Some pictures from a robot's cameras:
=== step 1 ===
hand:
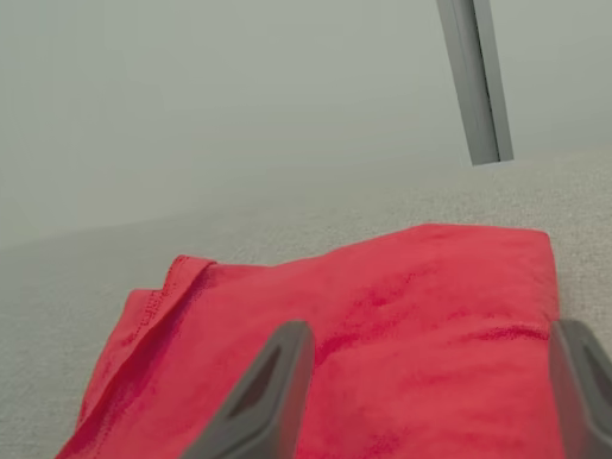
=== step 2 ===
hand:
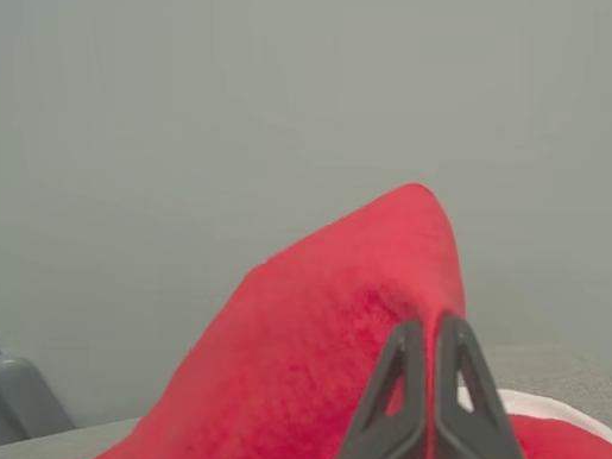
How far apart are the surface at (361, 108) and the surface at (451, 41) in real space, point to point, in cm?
8.5 cm.
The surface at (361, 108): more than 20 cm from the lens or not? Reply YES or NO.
YES.
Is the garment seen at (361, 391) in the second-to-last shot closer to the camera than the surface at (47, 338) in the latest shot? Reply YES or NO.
YES.
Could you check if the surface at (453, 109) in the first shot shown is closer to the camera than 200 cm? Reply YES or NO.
YES.
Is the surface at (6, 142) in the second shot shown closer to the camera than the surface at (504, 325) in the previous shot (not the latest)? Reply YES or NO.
NO.
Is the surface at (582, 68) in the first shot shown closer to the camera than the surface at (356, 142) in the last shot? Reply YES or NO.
NO.
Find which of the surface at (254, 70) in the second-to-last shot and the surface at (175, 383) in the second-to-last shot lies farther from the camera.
The surface at (254, 70) in the second-to-last shot.
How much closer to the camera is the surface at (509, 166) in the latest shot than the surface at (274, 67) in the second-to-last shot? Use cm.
33.4 cm.
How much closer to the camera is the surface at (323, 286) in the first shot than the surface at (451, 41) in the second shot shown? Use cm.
19.6 cm.
